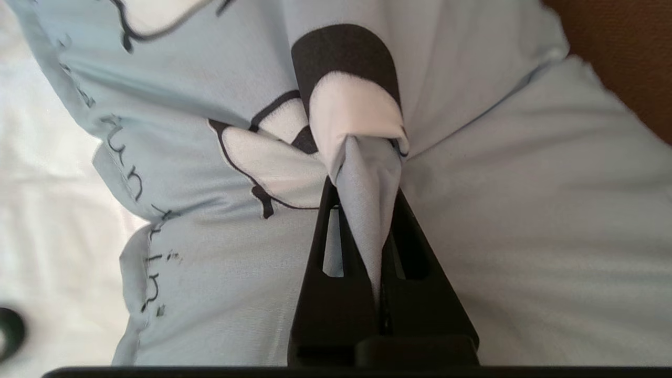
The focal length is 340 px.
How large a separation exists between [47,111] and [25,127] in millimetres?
29

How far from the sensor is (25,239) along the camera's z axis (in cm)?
36.8

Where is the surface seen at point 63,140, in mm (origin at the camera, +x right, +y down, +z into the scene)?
(-322, -56, 399)

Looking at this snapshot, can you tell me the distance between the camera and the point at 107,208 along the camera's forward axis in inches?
15.27

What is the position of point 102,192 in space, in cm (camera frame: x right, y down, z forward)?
(-27.2, 0.5, 39.1)

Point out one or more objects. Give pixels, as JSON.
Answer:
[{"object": "penguin pillow", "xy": [209, 251]}]

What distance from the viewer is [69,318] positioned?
35.8 cm

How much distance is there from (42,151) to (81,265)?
14.3 cm

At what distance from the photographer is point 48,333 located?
352 mm

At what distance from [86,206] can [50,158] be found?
0.238ft

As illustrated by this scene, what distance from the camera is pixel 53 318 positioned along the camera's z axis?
0.356 meters

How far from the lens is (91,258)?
0.375 metres

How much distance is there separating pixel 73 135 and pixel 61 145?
0.018 metres

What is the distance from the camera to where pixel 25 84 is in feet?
1.337

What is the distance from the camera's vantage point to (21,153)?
1.276 ft
